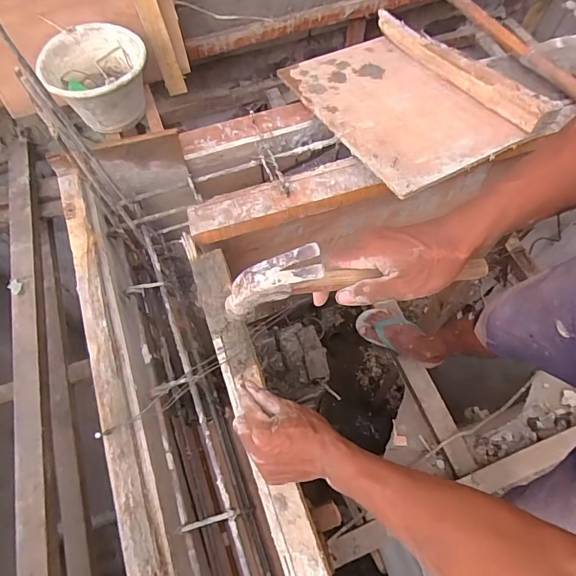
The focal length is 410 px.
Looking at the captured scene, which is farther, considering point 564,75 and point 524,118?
point 564,75

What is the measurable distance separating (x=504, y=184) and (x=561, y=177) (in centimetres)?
4.5

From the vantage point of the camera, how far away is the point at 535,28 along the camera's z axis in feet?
6.145

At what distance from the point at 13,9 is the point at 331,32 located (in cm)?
108.4

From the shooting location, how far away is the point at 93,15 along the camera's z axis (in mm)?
1042

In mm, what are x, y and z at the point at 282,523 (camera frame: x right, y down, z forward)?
(-6, 280, 483)

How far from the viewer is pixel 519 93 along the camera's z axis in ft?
2.154

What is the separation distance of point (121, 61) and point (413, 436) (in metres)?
1.315

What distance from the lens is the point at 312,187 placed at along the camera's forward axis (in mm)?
676

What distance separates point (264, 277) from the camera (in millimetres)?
329

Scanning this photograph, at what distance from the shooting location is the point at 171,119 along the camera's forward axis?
161.2cm

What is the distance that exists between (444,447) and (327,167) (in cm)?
83.0

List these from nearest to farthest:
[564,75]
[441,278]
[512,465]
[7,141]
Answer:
[441,278] < [564,75] < [512,465] < [7,141]

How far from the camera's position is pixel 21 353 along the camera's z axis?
3.621ft

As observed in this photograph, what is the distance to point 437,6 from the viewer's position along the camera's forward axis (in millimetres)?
1665

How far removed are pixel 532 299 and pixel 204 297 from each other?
544mm

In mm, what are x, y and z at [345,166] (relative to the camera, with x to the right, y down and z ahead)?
(98, -208, 696)

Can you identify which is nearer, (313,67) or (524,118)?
(524,118)

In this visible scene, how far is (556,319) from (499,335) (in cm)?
13.0

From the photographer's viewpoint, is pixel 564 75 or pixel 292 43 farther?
pixel 292 43

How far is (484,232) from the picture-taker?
0.356 meters

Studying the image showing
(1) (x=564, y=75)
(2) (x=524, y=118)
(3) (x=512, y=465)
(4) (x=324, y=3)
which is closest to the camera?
(2) (x=524, y=118)

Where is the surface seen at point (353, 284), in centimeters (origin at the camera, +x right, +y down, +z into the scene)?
(6.2, -0.4, 38.2)
